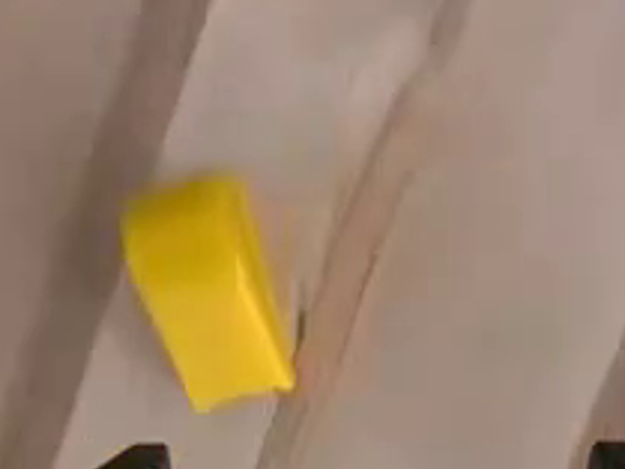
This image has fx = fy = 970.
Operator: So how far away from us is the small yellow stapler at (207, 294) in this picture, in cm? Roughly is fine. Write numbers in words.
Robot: sixteen centimetres
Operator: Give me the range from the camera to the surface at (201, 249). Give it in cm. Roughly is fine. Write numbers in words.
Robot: sixteen centimetres
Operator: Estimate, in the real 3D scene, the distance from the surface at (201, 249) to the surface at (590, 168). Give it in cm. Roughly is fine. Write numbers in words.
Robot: seven centimetres
